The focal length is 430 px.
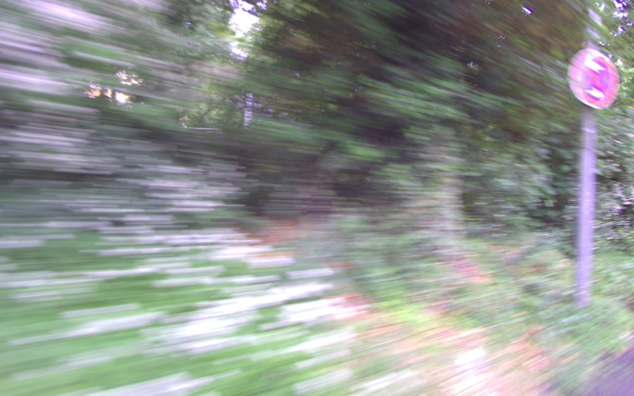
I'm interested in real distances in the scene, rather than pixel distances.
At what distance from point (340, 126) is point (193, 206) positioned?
167cm

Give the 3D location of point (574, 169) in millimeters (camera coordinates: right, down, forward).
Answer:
(5994, -639, 9957)

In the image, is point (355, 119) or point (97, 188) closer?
point (97, 188)

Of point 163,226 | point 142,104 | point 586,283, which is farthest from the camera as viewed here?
point 586,283

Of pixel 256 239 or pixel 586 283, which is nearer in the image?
pixel 256 239

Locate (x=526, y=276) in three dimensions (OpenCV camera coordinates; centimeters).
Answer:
(280, 102, 569)

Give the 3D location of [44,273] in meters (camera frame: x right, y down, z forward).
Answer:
(-1.84, 0.50, 2.94)

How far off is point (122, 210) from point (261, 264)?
131 cm

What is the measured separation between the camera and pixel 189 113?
4.87m

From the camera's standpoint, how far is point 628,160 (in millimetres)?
9782

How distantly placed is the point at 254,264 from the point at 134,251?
110 cm

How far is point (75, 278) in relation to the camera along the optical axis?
128 inches

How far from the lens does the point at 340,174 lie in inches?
247

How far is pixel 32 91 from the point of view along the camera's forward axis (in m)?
2.83

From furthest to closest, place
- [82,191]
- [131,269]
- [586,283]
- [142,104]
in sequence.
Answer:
[586,283]
[82,191]
[142,104]
[131,269]

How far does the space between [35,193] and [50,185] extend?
132 millimetres

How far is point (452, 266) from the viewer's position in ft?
15.9

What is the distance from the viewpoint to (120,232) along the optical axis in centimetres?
387

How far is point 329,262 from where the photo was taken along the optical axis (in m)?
4.36

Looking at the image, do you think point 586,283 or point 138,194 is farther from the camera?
point 586,283

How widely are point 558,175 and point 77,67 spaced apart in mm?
8650

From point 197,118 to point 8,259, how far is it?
7.77 feet

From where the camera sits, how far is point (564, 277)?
6199 millimetres
